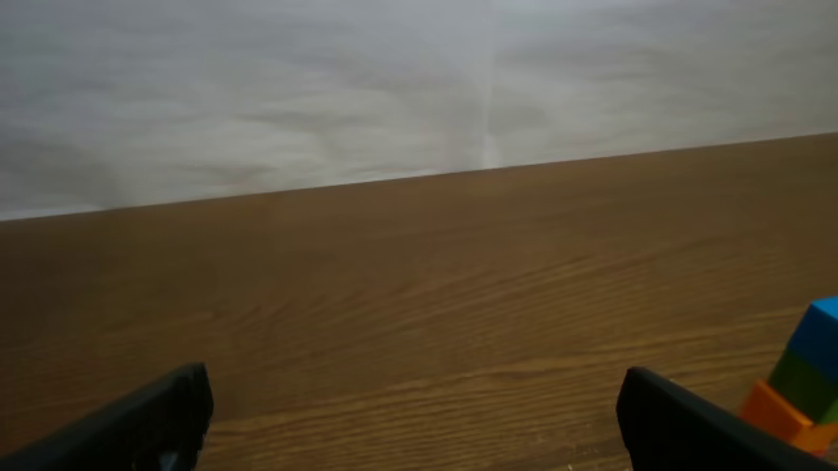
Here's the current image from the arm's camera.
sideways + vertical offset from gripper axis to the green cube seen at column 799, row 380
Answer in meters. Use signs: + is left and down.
[-0.191, 0.085]
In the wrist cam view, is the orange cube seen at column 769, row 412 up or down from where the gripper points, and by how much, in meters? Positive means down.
0.113
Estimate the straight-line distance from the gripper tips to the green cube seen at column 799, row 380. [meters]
0.232
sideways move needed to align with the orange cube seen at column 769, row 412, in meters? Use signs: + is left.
-0.188
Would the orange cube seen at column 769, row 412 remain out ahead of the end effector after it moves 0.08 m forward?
yes
